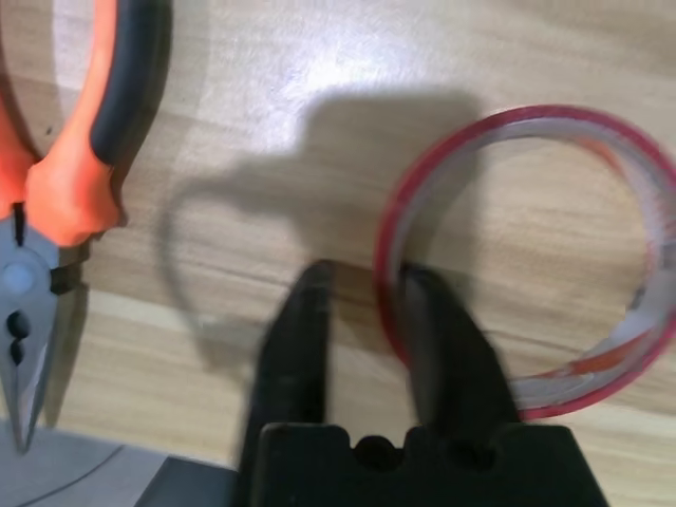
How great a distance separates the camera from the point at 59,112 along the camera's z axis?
11.5 cm

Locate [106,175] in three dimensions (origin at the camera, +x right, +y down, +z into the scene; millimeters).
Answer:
(-61, -22, 114)

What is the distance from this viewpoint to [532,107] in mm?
110

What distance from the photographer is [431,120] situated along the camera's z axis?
112mm

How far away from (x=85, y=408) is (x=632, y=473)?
177 mm

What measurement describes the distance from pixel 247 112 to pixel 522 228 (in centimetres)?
8.3

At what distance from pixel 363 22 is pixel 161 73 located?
2.20 inches

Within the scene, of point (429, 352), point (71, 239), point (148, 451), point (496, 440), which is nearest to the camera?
point (496, 440)

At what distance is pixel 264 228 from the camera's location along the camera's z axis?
120mm

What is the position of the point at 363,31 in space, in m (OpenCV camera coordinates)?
(0.009, -0.059, 0.108)

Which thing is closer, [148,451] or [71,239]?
[71,239]

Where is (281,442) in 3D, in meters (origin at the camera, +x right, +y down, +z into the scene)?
(-0.007, 0.027, 0.061)

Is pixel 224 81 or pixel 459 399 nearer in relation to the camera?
pixel 459 399

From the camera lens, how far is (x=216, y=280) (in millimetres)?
124

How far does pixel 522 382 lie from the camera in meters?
0.128

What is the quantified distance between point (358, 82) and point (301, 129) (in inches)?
0.77

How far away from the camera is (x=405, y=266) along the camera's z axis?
0.122m

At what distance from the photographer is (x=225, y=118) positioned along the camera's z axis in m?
0.114

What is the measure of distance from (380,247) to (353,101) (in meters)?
0.040

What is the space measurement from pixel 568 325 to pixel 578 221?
3.1cm

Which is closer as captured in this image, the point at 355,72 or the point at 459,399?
the point at 459,399

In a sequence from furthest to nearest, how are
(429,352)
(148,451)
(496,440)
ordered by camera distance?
(148,451)
(429,352)
(496,440)

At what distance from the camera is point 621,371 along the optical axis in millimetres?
125
